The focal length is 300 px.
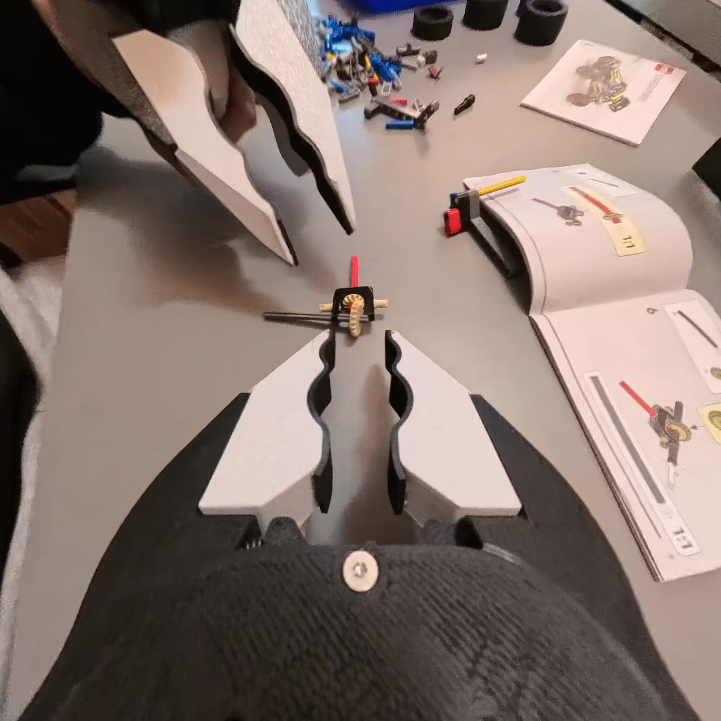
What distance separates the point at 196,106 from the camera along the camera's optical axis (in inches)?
4.99

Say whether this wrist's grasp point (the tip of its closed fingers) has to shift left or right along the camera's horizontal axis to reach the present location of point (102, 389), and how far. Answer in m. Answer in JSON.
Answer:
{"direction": "left", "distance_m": 0.143}

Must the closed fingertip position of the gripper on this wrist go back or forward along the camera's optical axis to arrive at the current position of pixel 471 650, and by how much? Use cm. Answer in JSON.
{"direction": "back", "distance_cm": 11.1}

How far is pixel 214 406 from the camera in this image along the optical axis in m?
0.164

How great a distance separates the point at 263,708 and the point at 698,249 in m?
0.317

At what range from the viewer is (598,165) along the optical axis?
0.792ft

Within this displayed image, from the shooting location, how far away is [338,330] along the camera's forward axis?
0.183 metres

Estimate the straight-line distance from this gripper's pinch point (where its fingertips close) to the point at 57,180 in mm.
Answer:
338

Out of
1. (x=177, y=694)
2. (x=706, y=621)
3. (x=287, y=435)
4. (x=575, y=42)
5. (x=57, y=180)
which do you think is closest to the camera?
(x=177, y=694)

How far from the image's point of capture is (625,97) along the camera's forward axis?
10.79 inches

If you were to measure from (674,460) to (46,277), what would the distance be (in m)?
0.481

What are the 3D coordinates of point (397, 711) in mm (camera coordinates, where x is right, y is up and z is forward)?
(5, -43, 37)

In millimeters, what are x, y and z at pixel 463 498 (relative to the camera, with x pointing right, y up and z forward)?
(22, -29, 64)

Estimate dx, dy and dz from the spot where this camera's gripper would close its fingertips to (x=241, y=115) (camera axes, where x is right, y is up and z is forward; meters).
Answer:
(-0.071, 0.132, 0.028)

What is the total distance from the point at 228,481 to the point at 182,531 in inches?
0.47

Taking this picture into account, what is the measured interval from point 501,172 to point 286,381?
249 millimetres

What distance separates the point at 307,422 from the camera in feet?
0.272

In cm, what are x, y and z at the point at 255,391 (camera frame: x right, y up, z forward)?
(-3.3, -1.0, 9.4)

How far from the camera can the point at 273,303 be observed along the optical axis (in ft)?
0.626

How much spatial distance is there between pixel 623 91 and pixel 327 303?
34.7cm

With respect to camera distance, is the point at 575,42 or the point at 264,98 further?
the point at 575,42

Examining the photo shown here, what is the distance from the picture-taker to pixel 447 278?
19.8 centimetres

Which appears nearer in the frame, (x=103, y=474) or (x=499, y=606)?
(x=499, y=606)

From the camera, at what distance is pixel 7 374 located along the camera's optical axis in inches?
7.84

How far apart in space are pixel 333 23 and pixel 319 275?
33.3 cm

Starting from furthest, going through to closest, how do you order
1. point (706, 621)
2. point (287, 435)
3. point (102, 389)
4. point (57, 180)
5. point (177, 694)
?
point (57, 180), point (102, 389), point (706, 621), point (287, 435), point (177, 694)

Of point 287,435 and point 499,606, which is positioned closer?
point 499,606
